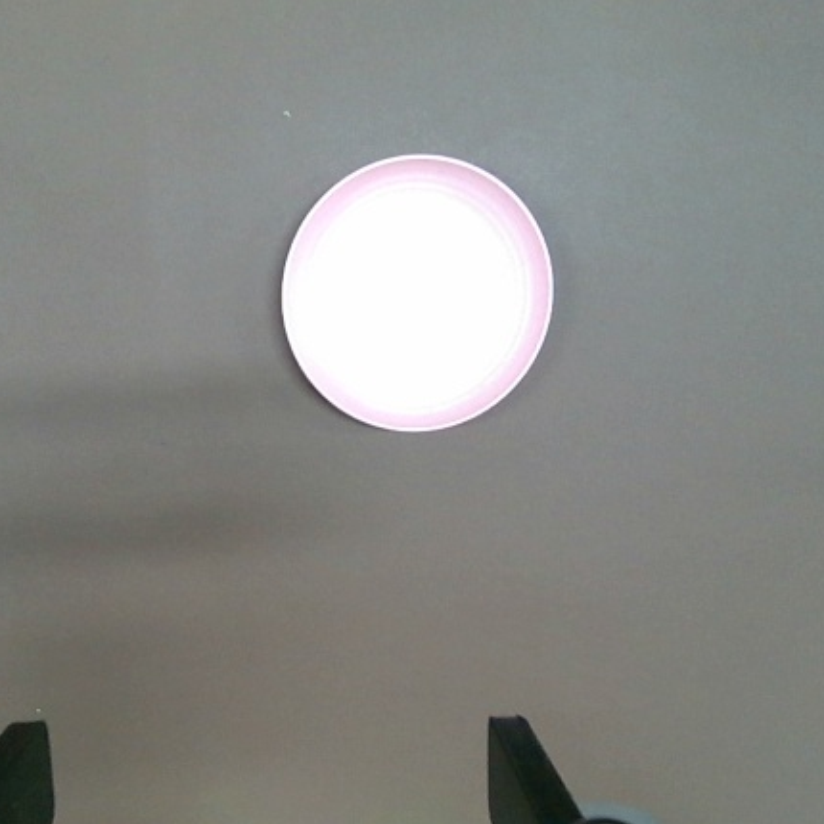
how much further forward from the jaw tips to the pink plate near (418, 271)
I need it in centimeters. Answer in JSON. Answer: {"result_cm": 40.4}
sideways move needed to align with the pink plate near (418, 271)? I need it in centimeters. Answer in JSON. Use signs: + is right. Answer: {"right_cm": 8.8}
